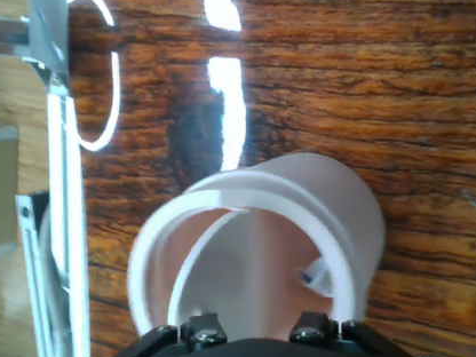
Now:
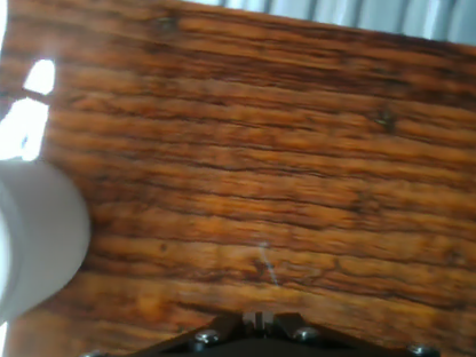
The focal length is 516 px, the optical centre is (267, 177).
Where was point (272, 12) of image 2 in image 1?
out of view
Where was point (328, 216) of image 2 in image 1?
out of view
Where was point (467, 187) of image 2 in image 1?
out of view
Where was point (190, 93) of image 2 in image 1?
out of view
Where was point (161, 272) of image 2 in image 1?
[473, 275]
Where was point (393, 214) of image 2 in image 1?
out of view
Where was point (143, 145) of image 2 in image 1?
[439, 130]
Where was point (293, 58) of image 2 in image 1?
out of view
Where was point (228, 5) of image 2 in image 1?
out of view
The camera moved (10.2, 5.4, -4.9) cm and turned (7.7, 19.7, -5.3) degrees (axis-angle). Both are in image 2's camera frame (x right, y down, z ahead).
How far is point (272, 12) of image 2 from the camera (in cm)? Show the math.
Match in image 1: out of view, so can't triangulate
Estimated depth ≈ 46.1 cm
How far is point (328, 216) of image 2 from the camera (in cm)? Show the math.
Match in image 1: out of view, so can't triangulate
Estimated depth ≈ 46.1 cm
